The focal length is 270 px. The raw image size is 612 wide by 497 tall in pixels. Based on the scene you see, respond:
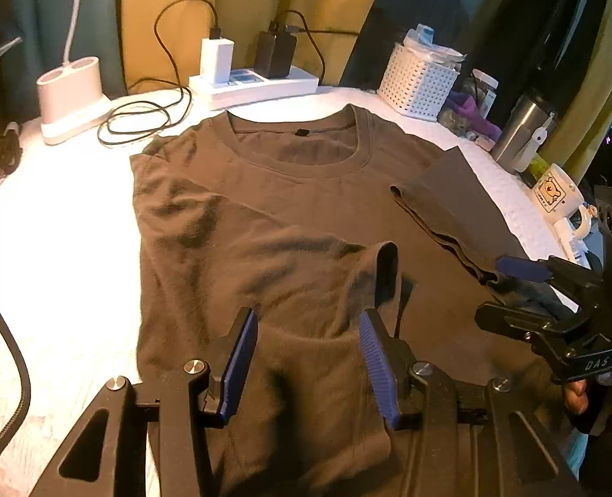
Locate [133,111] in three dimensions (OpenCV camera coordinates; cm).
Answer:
(-21.4, -16.8, 25.7)

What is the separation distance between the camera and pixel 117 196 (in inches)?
7.12

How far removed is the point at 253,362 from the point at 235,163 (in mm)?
171

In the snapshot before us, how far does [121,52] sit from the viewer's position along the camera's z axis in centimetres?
22.9

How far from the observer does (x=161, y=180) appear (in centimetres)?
17.4

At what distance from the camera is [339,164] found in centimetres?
26.7

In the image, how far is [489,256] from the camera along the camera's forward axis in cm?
24.0

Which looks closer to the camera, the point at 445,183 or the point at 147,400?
the point at 147,400

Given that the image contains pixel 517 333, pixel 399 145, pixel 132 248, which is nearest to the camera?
pixel 517 333

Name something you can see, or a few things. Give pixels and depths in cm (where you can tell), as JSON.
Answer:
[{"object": "steel tumbler", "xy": [522, 130], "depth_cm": 33.3}, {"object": "white basket", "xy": [417, 82], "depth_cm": 35.7}, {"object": "mug", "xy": [557, 192]}, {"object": "brown T-shirt", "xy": [289, 201], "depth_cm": 22.1}]

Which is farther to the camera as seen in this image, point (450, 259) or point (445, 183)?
point (445, 183)

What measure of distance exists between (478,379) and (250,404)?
16.6 centimetres

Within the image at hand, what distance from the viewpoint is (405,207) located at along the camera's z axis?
0.250 m

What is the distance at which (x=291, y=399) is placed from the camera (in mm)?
128

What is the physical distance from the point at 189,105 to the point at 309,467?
367mm

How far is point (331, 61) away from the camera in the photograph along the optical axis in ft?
1.221

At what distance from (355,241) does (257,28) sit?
33.3cm

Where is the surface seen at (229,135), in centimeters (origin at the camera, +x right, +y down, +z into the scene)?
(-7.7, -11.3, 24.9)
